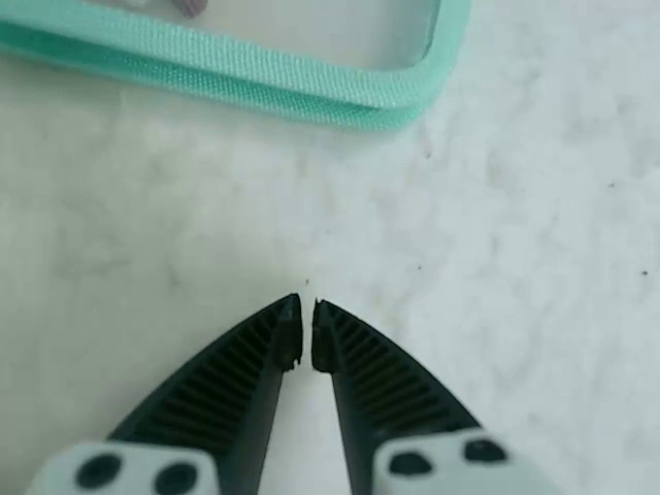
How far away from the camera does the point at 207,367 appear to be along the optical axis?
0.335ft

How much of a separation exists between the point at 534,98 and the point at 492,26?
0.088ft

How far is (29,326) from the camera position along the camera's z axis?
134 mm

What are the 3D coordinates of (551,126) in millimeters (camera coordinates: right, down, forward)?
(65, -38, 145)

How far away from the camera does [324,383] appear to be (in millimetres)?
136

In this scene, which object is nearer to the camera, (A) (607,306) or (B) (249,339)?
(B) (249,339)

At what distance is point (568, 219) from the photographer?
14.3 cm

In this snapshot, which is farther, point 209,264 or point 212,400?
point 209,264

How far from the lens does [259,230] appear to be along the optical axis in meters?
0.140

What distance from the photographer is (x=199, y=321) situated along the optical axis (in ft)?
0.444

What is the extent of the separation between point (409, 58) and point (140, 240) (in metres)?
0.100

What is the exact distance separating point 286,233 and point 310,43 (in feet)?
0.198

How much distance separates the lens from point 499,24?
0.149m

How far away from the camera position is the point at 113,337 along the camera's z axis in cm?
13.5

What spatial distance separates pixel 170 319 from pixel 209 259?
21mm

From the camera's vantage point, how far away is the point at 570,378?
5.52 inches

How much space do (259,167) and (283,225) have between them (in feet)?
0.063

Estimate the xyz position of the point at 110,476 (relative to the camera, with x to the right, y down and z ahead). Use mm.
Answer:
(-35, 35, 71)

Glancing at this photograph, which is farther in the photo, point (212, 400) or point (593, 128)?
point (593, 128)

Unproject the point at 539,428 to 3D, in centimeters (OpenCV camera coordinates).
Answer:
(5.9, 5.3, 13.8)

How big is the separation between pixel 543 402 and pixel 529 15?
0.396 feet
